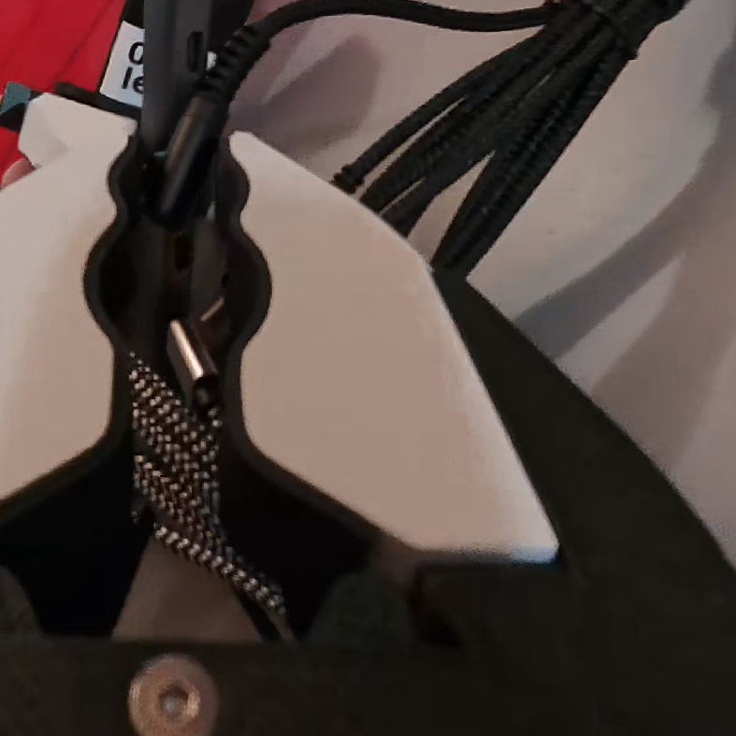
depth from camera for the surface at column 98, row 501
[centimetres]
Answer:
7.3 cm
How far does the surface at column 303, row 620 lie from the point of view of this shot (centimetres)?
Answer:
15.8 cm
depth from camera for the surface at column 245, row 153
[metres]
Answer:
0.115 m
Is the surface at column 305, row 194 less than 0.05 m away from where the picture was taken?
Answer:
nope
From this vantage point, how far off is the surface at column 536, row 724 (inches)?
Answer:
2.4 in
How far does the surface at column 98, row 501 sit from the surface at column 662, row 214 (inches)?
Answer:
5.6 in
